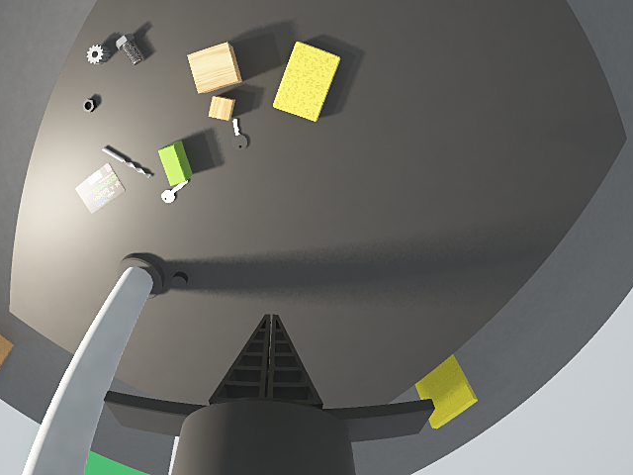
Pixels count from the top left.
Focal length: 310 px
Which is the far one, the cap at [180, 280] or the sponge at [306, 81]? the cap
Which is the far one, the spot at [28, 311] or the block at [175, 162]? the spot at [28, 311]
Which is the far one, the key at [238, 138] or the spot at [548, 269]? the spot at [548, 269]
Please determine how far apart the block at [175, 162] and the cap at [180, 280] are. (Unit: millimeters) 213 millimeters
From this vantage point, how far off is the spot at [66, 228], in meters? 0.43 meters
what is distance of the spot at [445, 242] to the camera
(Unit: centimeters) 55 centimeters
